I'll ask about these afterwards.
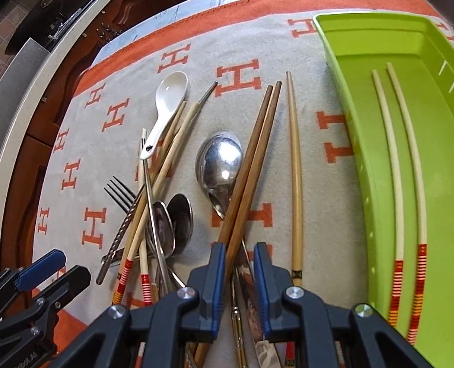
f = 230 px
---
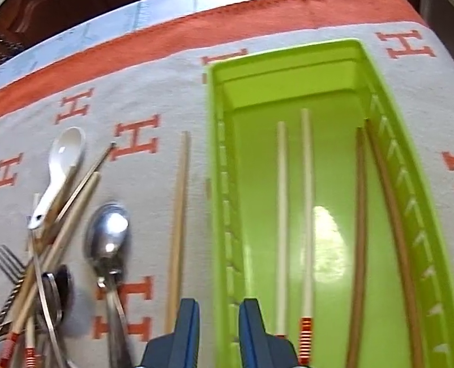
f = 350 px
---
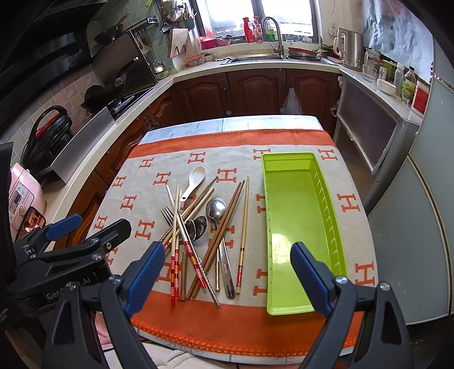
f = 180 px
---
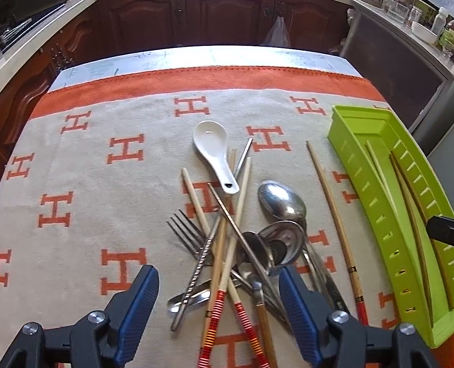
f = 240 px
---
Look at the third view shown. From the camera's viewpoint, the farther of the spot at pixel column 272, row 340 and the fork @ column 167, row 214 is the fork @ column 167, row 214.
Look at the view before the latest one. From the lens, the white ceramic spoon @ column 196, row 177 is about 41.0 cm away.
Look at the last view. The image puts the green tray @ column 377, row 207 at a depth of 22.3 cm.
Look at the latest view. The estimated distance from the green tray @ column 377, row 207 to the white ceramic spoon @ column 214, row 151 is 19.1 cm.
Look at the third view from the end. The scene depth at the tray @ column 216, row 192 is 19.2 cm.
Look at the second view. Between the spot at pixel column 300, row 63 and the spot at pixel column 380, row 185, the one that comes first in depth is the spot at pixel column 380, row 185.
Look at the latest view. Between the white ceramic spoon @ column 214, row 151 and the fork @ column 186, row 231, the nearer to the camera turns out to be the fork.
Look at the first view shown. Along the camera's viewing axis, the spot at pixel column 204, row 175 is 17.4 cm out.
